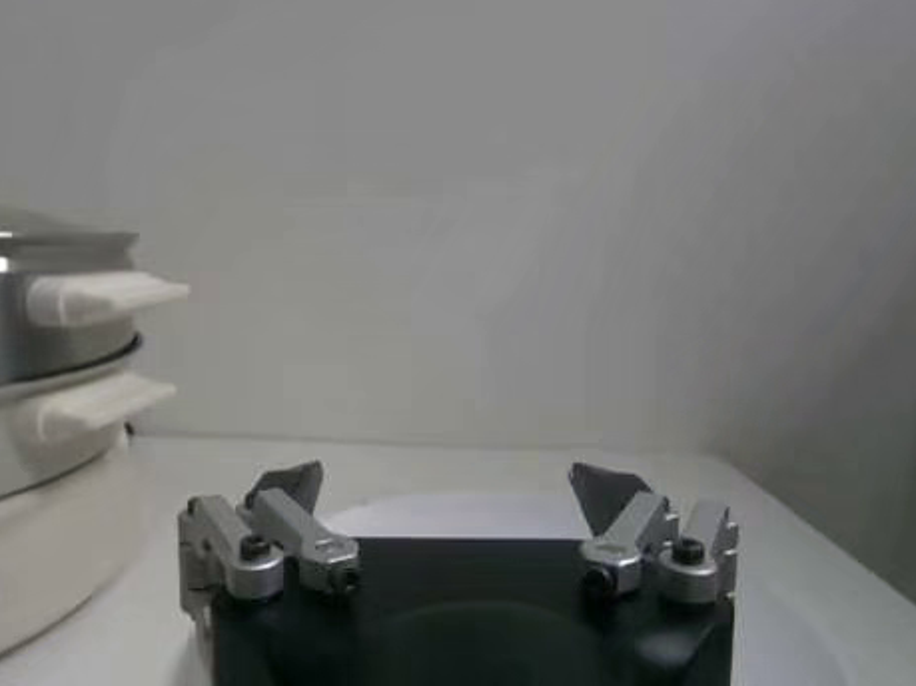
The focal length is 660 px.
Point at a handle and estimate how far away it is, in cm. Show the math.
Location: (80, 409)
Opposite edges: (16, 431), (160, 383)
Apparent size = sqrt((160 - 16)^2 + (431 - 383)^2) = 152 px
Real size ≈ 8.2 cm
Depth = focal length * real size / apparent size = 660 * 8.2 / 152 = 35.6 cm
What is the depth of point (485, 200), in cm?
64.6
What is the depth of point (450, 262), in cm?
65.8
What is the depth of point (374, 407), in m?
0.69
